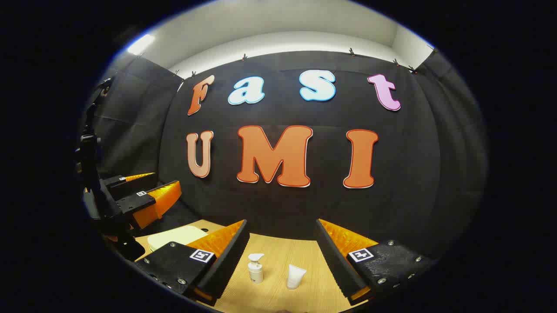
Along the depth axis, the surface at (182, 123) lies beyond the surface at (233, 83) by 143 mm.
In the real scene, the surface at (298, 190) and the surface at (233, 83) are separated by 802 mm, point to point.
The surface at (337, 90) and the surface at (182, 123) are 1068 mm apart.
Seen from the camera, the surface at (302, 157) lies at a depth of 609 mm.
From where the picture was taken, the surface at (337, 90) is about 549 mm away.
The distance from the surface at (317, 204) to the surface at (281, 185) is 204 mm.
In this image, the depth of the surface at (317, 204) is roughly 608 mm.
From where the picture was taken, the surface at (298, 190) is about 628 mm away.
